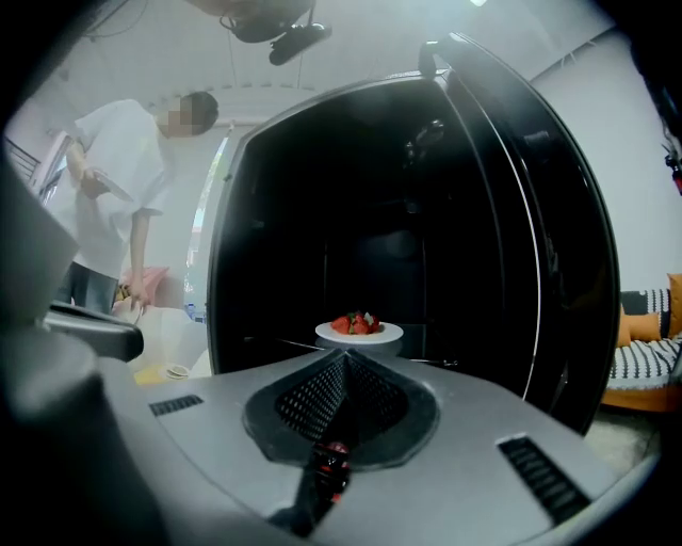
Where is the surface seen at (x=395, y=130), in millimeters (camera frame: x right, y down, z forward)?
(76, -207, 185)

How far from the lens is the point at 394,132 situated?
0.618ft

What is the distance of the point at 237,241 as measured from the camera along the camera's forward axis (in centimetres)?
22.5

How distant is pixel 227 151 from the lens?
1.245 meters

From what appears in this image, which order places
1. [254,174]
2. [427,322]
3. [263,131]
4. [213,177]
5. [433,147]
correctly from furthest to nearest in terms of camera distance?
[213,177], [427,322], [254,174], [263,131], [433,147]

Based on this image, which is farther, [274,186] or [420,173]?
[274,186]

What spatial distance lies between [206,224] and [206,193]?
336 mm

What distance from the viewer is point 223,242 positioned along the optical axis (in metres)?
0.203

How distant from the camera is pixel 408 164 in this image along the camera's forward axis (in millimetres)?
206

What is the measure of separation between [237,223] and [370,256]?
325 millimetres

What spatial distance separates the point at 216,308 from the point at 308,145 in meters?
0.299

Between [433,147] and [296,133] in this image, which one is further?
[296,133]

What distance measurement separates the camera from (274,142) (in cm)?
22.1

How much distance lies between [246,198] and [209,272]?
13.5cm

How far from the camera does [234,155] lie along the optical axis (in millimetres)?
222

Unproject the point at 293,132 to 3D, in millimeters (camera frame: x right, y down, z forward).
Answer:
(-82, -225, 206)

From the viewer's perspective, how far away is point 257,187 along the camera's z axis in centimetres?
25.2
